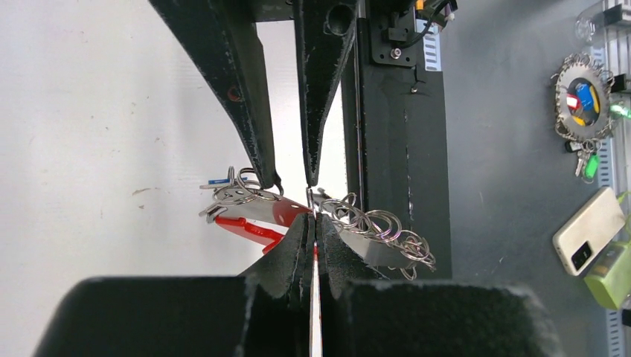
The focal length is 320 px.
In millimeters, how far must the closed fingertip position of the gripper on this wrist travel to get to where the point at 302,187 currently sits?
241

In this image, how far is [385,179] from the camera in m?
0.427

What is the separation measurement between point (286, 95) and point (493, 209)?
1.161ft

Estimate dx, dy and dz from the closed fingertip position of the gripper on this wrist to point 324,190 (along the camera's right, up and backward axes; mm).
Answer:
(8, 8, -247)

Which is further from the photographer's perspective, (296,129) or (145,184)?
(296,129)

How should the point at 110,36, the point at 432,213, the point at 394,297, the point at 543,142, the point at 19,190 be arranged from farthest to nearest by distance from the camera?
the point at 543,142
the point at 432,213
the point at 110,36
the point at 19,190
the point at 394,297

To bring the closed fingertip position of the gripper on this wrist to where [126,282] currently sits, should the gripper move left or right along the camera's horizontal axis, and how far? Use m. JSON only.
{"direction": "left", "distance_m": 0.019}

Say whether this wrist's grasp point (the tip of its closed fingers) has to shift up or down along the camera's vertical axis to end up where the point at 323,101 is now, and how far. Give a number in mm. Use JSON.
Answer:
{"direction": "up", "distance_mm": 48}

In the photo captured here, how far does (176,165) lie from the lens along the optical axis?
343mm

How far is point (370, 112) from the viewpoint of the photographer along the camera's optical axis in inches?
16.75

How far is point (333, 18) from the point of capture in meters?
0.098

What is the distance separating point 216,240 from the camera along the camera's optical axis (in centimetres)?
35.4

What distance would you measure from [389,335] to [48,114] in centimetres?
39.3

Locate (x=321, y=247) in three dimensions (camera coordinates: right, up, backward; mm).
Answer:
(1, -20, -101)

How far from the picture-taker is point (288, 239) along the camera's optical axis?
10.8cm

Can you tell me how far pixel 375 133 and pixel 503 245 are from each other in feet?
0.900

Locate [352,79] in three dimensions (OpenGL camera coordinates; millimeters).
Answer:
(43, 133, -424)

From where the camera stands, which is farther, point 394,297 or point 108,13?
point 108,13

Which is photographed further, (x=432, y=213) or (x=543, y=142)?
(x=543, y=142)

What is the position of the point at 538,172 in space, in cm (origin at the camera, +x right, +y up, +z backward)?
(36.0, 1.4, -52.6)

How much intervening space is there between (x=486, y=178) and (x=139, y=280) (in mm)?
529

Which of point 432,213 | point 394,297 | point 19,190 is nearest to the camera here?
point 394,297

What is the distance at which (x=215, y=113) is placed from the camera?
1.174 ft

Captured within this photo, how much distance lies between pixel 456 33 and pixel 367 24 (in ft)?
0.497

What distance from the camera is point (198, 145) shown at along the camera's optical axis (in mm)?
351

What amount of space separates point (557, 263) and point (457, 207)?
23.2 cm

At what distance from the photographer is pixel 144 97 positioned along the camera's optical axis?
0.335m
